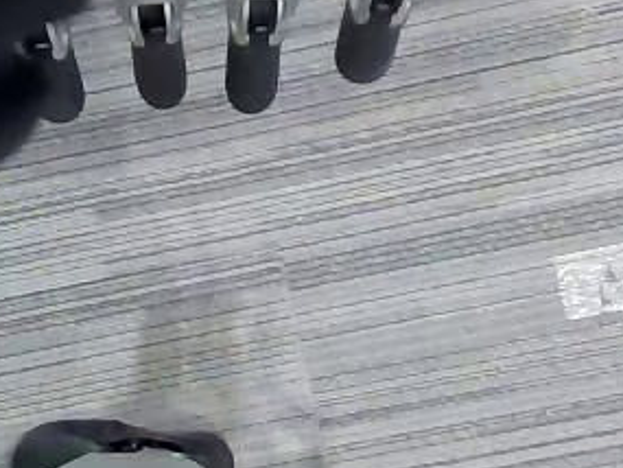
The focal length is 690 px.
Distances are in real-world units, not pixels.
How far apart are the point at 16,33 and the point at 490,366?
536mm

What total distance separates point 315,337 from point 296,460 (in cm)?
9.4

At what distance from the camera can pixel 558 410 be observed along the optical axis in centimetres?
56.0

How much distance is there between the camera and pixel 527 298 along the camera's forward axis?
57.0 centimetres

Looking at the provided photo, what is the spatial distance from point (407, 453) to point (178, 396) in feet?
0.586

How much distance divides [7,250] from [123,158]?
0.429 ft

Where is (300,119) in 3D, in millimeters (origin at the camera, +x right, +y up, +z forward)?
(-10, 98, 600)

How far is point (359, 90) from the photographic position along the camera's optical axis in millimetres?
606

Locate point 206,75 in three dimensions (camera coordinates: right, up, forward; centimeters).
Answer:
(-9.3, 14.1, 60.4)

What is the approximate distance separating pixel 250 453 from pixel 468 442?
0.533 feet

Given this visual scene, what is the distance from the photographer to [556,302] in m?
0.571

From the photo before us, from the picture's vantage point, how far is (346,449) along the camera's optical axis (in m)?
0.548

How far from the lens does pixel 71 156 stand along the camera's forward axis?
58.7 centimetres

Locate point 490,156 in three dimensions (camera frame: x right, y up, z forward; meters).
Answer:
(0.138, 0.062, 0.594)

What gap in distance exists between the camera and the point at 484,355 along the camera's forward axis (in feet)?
1.844

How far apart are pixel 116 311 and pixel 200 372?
0.283ft

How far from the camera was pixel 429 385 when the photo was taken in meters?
0.559

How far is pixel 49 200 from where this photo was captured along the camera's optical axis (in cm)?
57.7
